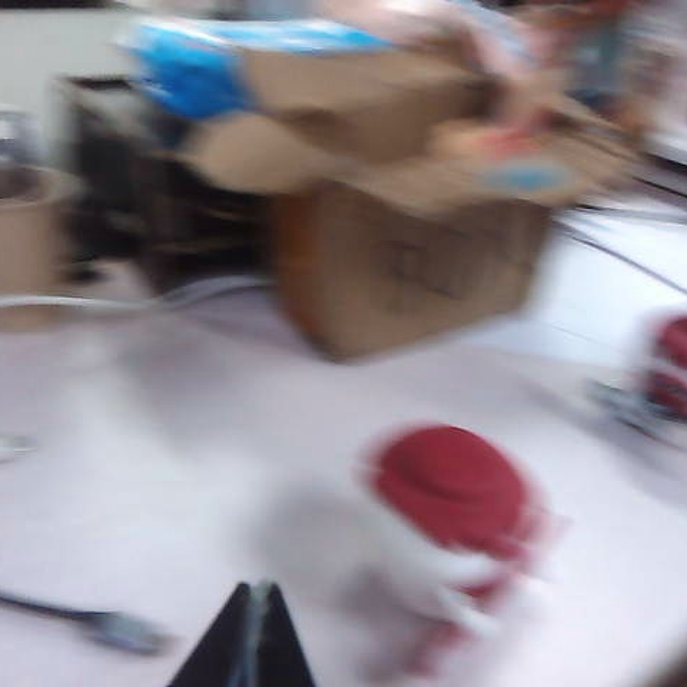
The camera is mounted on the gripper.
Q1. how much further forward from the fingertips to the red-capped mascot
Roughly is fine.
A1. 11 centimeters

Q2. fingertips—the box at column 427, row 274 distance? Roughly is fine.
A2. 34 centimeters

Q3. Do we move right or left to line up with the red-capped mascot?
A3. Right

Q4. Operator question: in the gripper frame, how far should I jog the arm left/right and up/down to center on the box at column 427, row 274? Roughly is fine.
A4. Right 7 centimeters, down 8 centimeters

